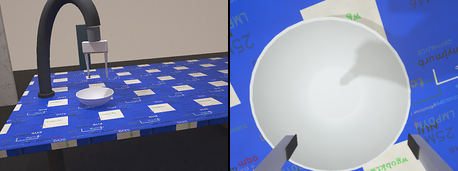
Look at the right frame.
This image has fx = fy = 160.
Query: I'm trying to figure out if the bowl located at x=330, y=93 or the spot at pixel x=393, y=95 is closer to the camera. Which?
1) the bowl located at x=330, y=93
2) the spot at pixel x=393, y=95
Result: 2
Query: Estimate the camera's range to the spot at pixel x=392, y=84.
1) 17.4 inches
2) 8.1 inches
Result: 2
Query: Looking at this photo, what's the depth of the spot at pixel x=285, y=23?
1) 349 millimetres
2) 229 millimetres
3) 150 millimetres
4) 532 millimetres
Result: 2
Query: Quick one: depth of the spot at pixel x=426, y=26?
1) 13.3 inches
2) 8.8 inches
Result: 2
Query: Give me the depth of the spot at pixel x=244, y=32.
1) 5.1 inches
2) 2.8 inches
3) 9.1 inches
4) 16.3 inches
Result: 3
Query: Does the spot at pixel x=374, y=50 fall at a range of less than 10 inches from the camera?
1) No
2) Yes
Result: 2
